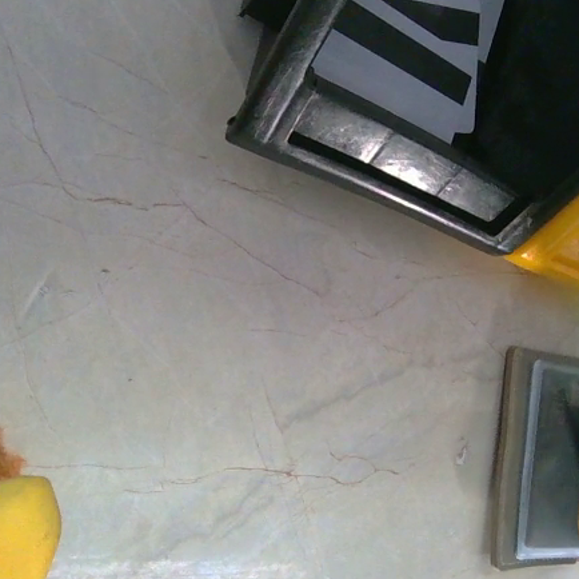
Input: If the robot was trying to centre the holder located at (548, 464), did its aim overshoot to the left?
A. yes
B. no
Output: A.
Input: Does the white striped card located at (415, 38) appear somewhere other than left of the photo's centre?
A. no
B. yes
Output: B.
